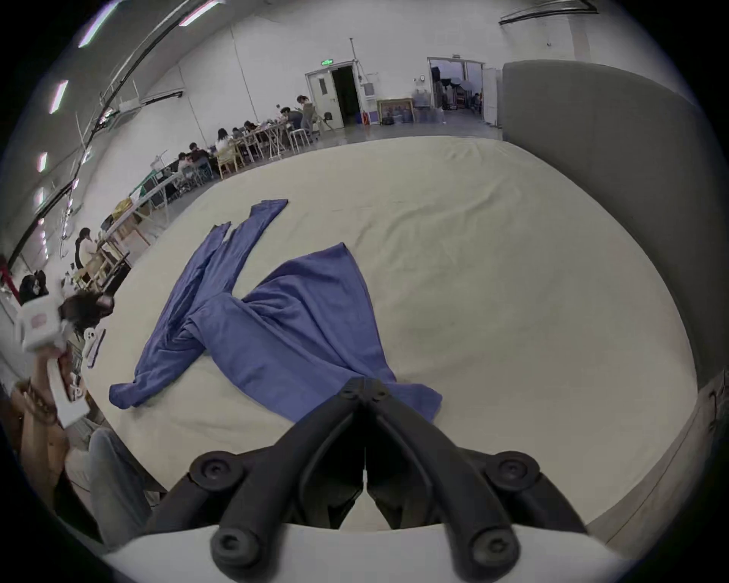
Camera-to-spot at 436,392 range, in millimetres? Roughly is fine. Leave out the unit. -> 205
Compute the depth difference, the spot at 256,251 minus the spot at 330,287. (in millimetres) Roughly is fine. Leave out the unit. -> 119
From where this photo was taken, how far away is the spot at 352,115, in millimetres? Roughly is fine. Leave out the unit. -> 5448
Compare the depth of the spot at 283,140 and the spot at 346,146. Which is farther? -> spot at 283,140
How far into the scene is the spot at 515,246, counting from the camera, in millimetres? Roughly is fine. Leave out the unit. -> 330
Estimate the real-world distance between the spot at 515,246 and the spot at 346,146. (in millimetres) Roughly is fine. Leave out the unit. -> 1059
